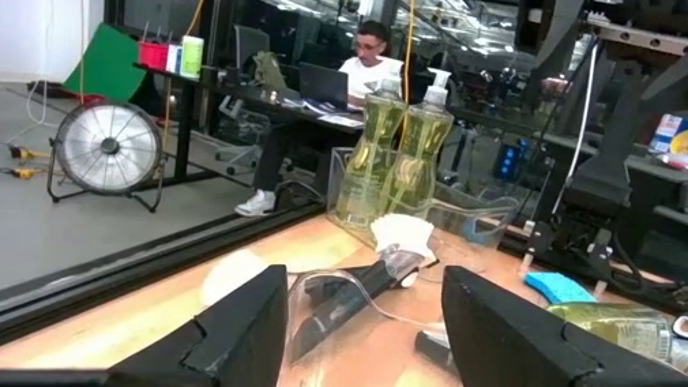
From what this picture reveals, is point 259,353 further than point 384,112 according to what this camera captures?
No

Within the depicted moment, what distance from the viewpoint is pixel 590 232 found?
26.56 inches

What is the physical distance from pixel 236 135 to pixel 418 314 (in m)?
4.29

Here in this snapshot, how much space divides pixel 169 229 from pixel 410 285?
2340 mm

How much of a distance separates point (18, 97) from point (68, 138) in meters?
2.72

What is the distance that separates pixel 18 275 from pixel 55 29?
4110mm

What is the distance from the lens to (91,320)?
33.8 cm

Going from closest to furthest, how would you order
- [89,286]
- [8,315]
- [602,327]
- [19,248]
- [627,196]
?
1. [8,315]
2. [89,286]
3. [602,327]
4. [627,196]
5. [19,248]

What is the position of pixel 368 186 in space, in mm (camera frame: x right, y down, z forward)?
(36, -11, 660)

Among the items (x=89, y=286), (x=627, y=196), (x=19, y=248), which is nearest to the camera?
(x=89, y=286)

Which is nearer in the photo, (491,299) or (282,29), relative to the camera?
(491,299)

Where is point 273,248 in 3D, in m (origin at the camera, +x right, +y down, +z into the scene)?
(-0.087, 0.067, 0.532)

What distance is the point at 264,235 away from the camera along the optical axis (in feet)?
1.84

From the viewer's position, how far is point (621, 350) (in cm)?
6.5

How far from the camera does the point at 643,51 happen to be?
34.1cm

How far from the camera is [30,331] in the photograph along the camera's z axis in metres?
0.31

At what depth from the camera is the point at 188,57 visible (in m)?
2.86

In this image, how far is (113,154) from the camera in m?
2.72

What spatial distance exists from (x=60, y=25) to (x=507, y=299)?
237.29 inches

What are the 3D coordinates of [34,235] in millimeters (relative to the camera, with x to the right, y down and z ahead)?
(-1576, 211, 2161)

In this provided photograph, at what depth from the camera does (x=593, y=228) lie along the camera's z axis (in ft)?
2.21

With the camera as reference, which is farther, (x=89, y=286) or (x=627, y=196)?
(x=627, y=196)

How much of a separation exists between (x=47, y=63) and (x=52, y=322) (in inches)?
223.67
